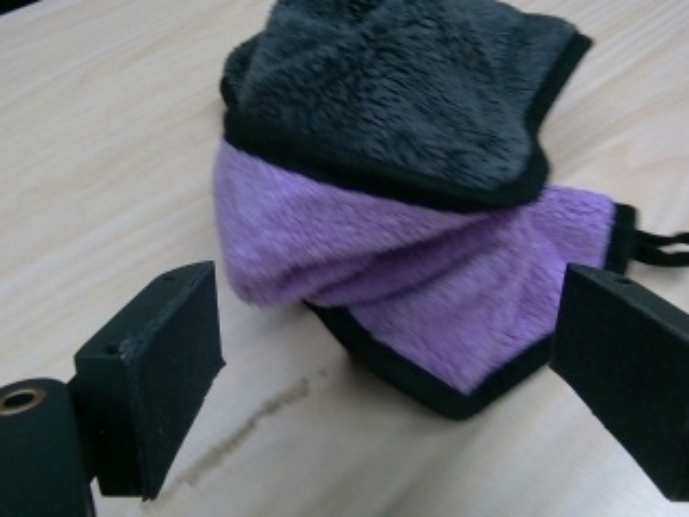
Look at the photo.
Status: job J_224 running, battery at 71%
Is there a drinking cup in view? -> No, there is no drinking cup in view.
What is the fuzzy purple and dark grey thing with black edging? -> A folded plush cloth
Please tell me the depth of the point at x=575, y=306 as seen from the camera. Reply in plain English. -> The camera is separated from the point at x=575, y=306 by 92 mm.
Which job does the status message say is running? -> J_224
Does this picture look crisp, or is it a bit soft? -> It looks a bit soft and grainy rather than crisp.
Please tell me the depth of the folded cloth seen at x=397, y=194 as seen from the camera. Reply in plain English. -> The folded cloth seen at x=397, y=194 lies at roughly 125 mm from the camera.
